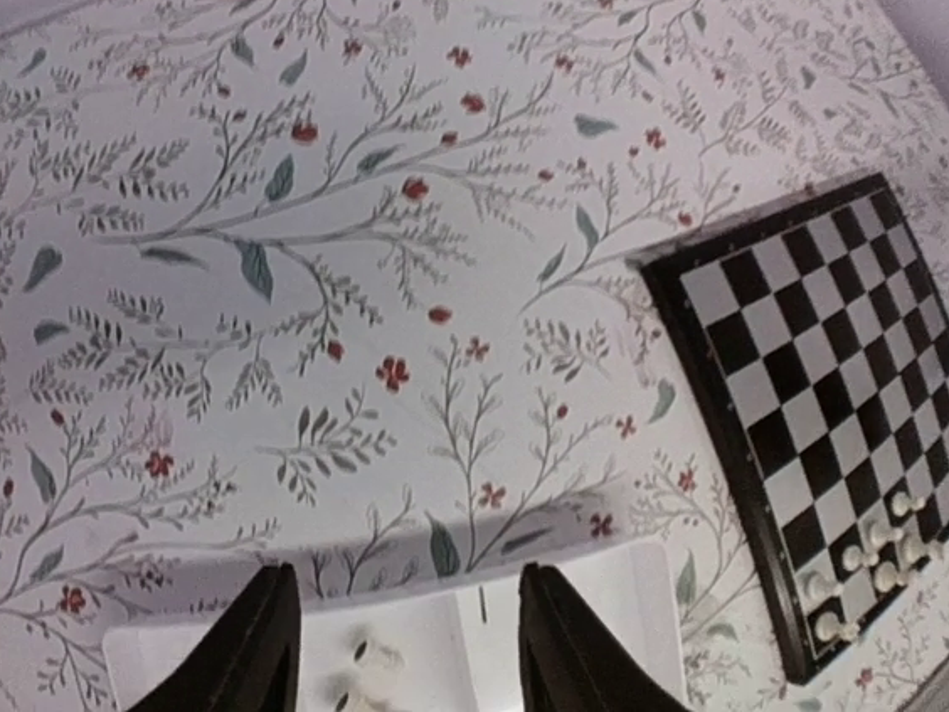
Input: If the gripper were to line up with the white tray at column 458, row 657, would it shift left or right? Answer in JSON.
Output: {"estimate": "right"}
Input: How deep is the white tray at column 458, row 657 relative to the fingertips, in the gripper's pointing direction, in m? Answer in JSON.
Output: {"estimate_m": 0.083}
